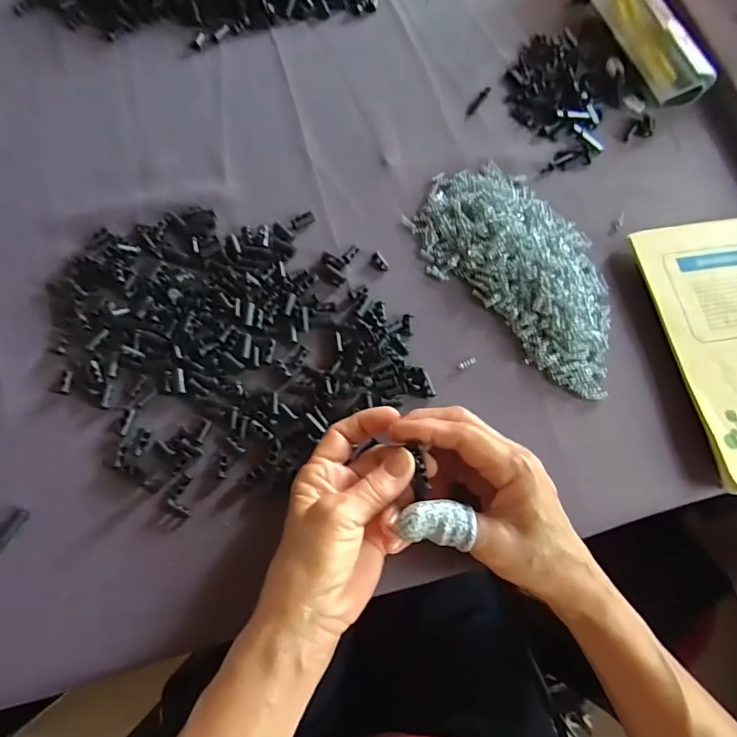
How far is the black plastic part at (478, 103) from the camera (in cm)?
42.1
